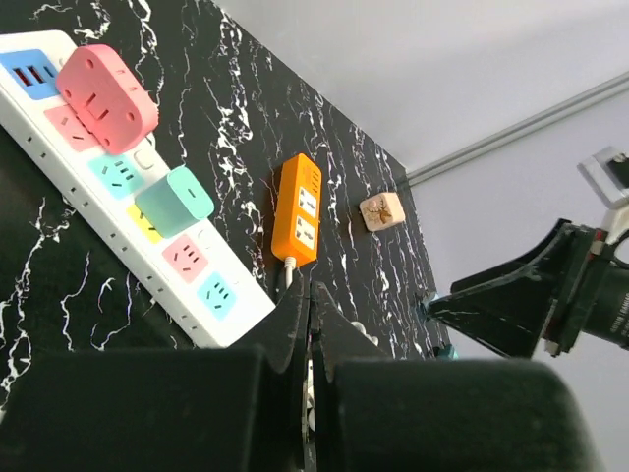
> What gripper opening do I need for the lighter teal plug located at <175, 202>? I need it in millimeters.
Close to 48 mm.
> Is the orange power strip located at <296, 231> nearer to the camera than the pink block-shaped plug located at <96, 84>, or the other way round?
The pink block-shaped plug, by the look of it.
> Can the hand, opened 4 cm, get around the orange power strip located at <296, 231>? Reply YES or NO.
NO
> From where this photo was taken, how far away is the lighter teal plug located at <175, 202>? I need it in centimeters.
I'd say 28.0 cm.
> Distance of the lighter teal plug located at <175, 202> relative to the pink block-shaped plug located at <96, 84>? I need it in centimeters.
approx 9.3 cm
